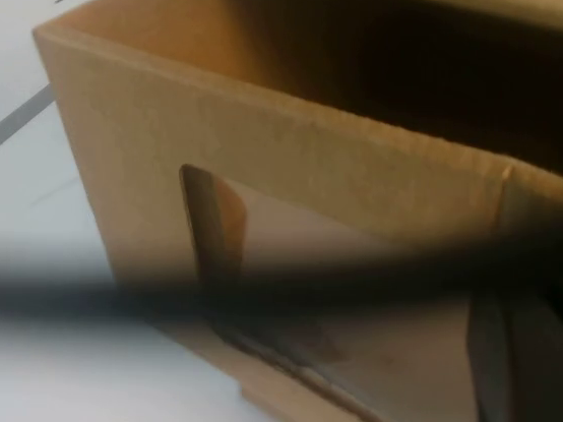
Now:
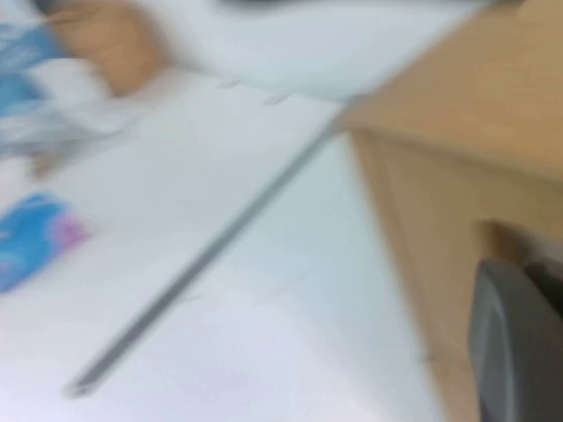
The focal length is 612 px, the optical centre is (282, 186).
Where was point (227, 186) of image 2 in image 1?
[3, 84]
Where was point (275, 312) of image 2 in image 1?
[64, 211]
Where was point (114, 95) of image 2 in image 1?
out of view
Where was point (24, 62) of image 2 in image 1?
out of view
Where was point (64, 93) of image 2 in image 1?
out of view
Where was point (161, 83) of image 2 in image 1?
out of view
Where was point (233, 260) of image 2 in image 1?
[12, 160]
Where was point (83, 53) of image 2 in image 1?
out of view
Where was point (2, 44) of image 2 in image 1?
out of view
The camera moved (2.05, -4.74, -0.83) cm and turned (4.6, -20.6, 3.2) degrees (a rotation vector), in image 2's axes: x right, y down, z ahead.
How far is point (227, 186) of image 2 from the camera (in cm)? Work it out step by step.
Same point in image 1: (3, 84)
Lens distortion: small
Without the rotation = (3, 84) rotated by (-4.6, 20.6, -3.2) degrees = (238, 150)
Shift in y = 150 - 186 = -36 px
Pixels from centre = 150 - 186 = -36 px
Depth = (focal length * move down - pixels from centre * move ahead) / shift = (612 * (-4.74) - (-36) * (-0.83)) / (-36) = (-2900.88 - 29.88) / (-36) = -2930.76 / (-36) = 81.4 cm
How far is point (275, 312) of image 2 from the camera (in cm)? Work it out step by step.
Same point in image 1: (64, 211)
Lens distortion: small
Without the rotation = (64, 211) rotated by (-4.6, 20.6, -3.2) degrees = (295, 264)
Shift in y = 264 - 312 = -48 px
Pixels from centre = 264 - 186 = 78 px
Depth = (focal length * move down - pixels from centre * move ahead) / shift = (612 * (-4.74) - 78 * (-0.83)) / (-48) = (-2900.88 - (-64.74)) / (-48) = -2836.14 / (-48) = 59.1 cm
